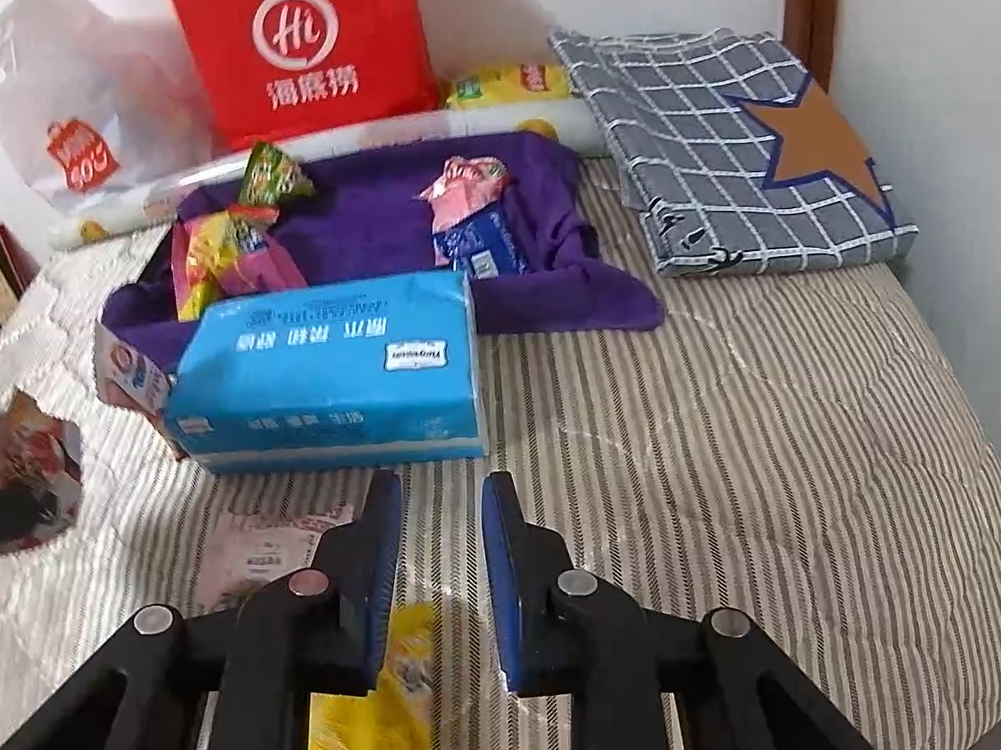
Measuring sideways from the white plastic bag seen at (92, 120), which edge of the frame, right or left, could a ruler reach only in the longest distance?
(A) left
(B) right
B
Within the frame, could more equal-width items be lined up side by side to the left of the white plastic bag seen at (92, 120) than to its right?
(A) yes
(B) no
B
